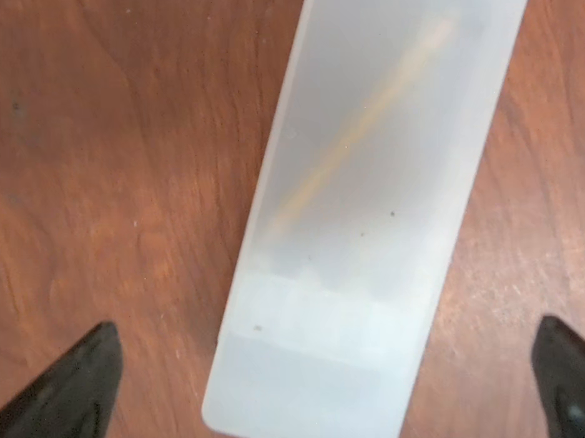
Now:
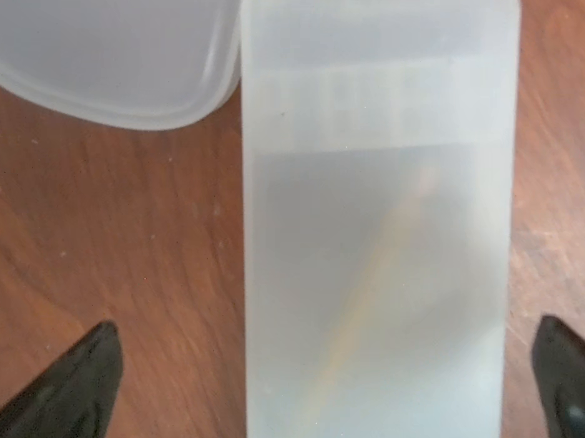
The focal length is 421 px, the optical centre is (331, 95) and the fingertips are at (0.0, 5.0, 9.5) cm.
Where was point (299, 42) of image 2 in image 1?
out of view
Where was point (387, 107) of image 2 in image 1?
out of view
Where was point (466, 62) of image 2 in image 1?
out of view
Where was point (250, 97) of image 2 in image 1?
out of view
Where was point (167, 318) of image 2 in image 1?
[201, 91]
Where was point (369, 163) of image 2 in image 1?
out of view
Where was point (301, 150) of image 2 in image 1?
out of view
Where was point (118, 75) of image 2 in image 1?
out of view
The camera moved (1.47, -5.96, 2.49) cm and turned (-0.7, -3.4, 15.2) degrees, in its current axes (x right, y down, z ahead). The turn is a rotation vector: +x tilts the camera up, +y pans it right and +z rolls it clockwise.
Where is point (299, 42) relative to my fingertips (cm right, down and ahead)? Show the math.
In image 1: out of view, so can't triangulate
Depth by eye ≈ 10.8 cm
Right of the camera = (x − centre x) × depth / focal length = (299 − 331) × 10.8 / 421 = -0.8 cm
Down from the camera = (y − centre y) × depth / focal length = (42 − 95) × 10.8 / 421 = -1.4 cm
Offset = (right, down, depth) − fingertips = (-0.8, -1.4, 10.8) − (0.0, 5.0, 9.5) = (-0.8, -6.4, 1.3) cm
Would the fingertips close on that exact spot? no
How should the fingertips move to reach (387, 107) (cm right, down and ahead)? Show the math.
In image 1: out of view, so can't triangulate
Depth by eye ≈ 11.1 cm
Right of the camera = (x − centre x) × depth / focal length = (387 − 331) × 11.1 / 421 = 1.5 cm
Down from the camera = (y − centre y) × depth / focal length = (107 − 95) × 11.1 / 421 = 0.3 cm
Offset = (right, down, depth) − fingertips = (1.5, 0.3, 11.1) − (0.0, 5.0, 9.5) = (1.5, -4.7, 1.6) cm
Would the fingertips close on that exact spot? no
